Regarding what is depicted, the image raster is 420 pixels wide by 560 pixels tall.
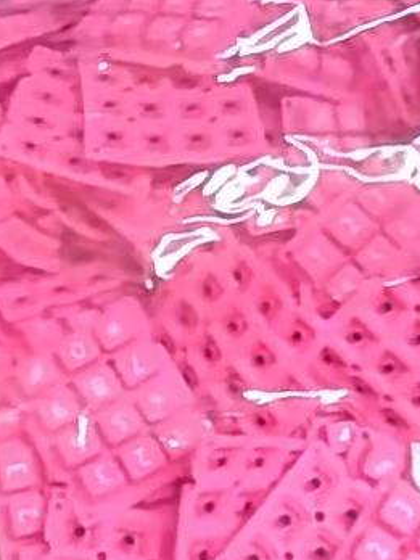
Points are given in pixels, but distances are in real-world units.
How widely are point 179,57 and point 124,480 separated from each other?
0.141m

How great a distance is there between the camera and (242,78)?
33.1cm

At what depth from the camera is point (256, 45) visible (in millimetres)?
329

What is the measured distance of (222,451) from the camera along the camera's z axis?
0.947 ft

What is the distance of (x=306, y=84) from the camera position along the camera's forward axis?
0.334 m

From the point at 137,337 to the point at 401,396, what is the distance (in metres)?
0.088

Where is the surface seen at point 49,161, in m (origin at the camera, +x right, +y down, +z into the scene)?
(-0.052, -0.039, 0.311)

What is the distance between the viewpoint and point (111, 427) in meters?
0.308

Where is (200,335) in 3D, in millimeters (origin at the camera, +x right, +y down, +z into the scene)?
(-3, 18, 313)

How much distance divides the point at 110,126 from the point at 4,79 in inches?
1.97

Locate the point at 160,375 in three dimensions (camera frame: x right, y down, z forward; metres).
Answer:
(-0.016, 0.031, 0.319)

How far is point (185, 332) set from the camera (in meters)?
0.315

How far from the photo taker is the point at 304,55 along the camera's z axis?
329 millimetres

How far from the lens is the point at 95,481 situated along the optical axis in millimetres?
299

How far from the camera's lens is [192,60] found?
0.324 metres

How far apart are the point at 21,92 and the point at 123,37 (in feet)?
0.131

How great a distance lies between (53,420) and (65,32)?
137 mm
